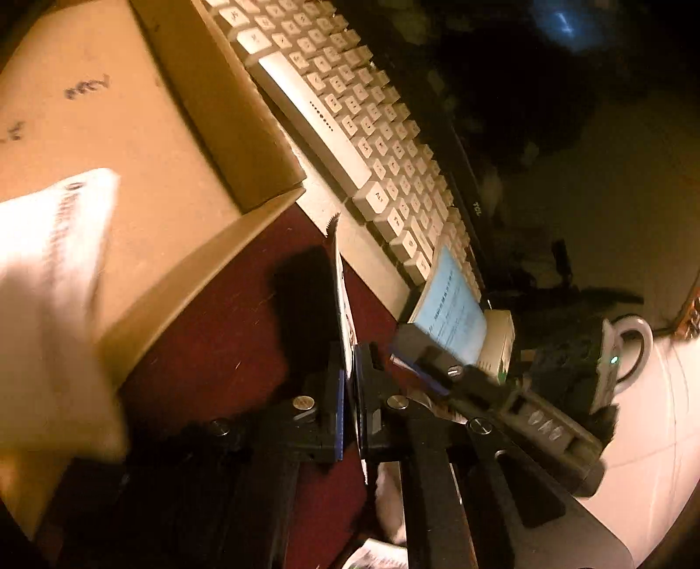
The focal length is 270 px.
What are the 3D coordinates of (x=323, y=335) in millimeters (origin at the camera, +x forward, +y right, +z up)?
(161, -13, -29)

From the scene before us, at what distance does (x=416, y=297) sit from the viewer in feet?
0.82

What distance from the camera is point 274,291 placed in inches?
5.55

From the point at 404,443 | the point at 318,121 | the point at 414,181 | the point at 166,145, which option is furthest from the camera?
the point at 414,181

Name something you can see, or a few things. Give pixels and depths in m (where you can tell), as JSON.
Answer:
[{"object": "thin packet", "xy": [345, 315]}, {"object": "open cardboard box", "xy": [175, 131], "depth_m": 0.098}]

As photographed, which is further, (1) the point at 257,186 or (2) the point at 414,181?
(2) the point at 414,181

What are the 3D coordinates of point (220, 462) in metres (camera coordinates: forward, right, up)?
(0.055, -0.033, -0.046)

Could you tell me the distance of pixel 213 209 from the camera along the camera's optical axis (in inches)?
4.50

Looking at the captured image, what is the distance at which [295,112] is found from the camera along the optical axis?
0.14 meters

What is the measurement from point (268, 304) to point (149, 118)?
0.12 metres

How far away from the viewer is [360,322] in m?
0.20

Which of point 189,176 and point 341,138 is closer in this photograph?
point 189,176

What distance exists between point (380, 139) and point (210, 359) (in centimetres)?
19.5

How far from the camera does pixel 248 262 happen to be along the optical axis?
131mm

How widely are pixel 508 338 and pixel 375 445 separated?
0.36m

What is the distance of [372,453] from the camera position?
0.220ft

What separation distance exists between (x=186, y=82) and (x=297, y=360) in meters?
0.16

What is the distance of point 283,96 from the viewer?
0.13 metres
